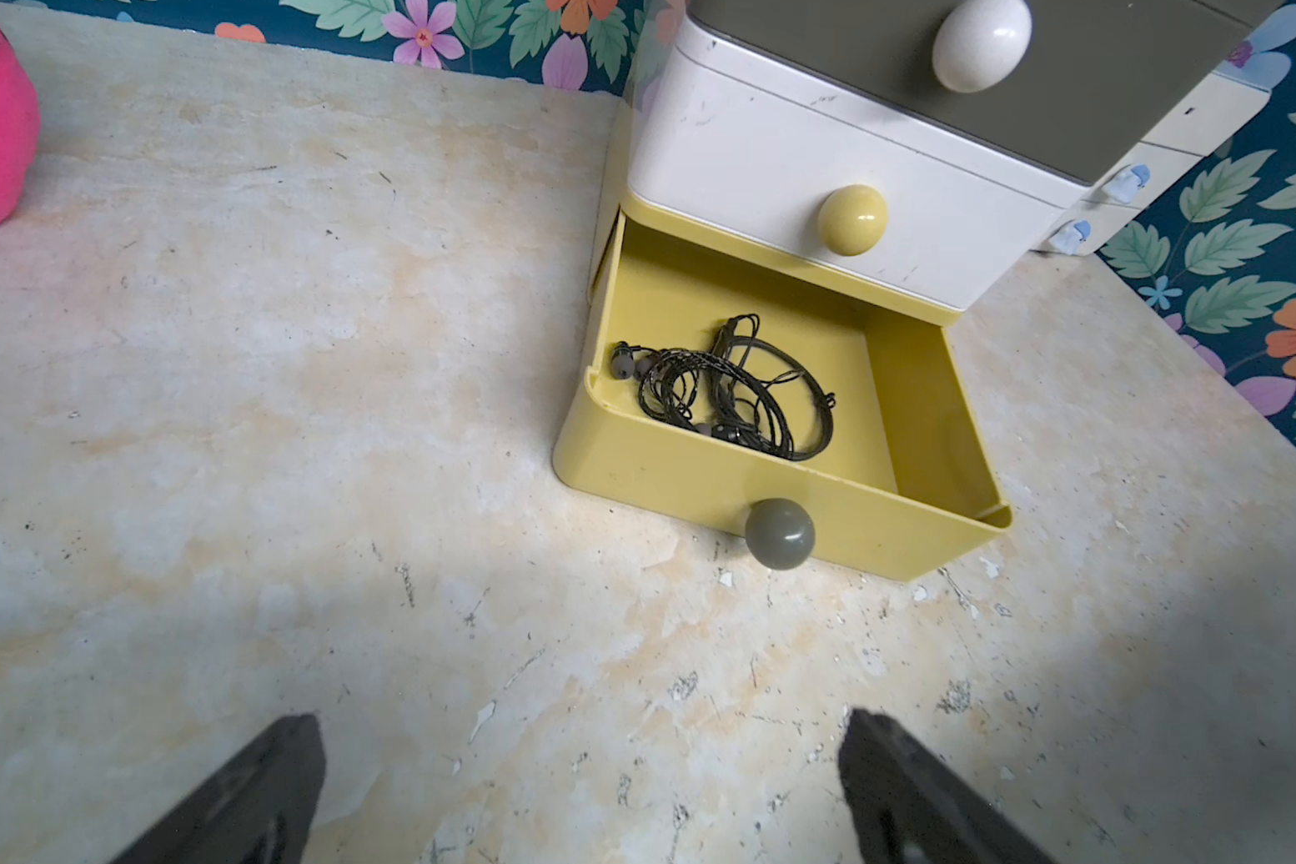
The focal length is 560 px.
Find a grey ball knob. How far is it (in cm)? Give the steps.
Position in the image: (778, 532)
Edges: (744, 534), (814, 534)
Apparent size = 814 - 744 = 70 px
True size ≈ 2.8 cm
Distance = focal length · true size / apparent size = 560 · 2.8 / 70 = 22.4 cm
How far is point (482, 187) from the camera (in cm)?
37.5
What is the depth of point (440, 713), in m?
0.196
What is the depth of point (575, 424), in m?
0.235
